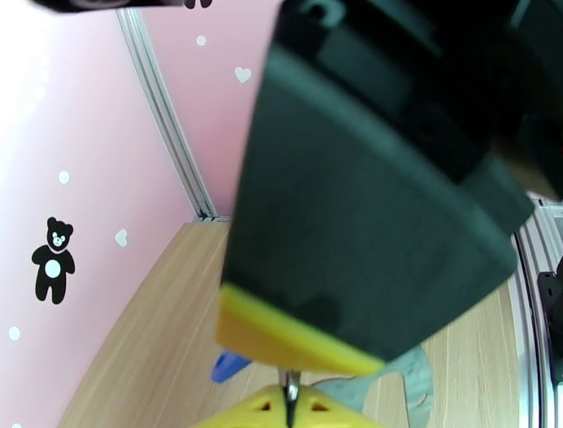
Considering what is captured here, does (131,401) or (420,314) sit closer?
(420,314)

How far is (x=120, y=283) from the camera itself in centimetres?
62.6

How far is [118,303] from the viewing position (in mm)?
615

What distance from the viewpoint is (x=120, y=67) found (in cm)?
61.7

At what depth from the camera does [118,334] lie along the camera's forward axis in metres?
0.570

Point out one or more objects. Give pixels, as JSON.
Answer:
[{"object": "keyring", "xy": [419, 368]}]

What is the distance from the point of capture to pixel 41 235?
0.469 m

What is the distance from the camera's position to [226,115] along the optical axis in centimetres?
69.9

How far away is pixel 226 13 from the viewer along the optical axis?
55.5 cm

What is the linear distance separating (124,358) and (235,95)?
0.547 m

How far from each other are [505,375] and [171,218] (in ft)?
2.428

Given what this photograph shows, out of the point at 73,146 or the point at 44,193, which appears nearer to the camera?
the point at 44,193

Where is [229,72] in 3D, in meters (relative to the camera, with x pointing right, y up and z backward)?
(-0.105, 0.284, -0.633)

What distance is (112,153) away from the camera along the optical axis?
0.620 meters

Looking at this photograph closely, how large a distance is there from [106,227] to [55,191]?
0.140m

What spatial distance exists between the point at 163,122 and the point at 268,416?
761mm

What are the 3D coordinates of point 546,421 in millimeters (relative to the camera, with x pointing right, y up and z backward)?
(322, -246, -246)

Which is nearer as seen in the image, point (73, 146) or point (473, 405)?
point (473, 405)
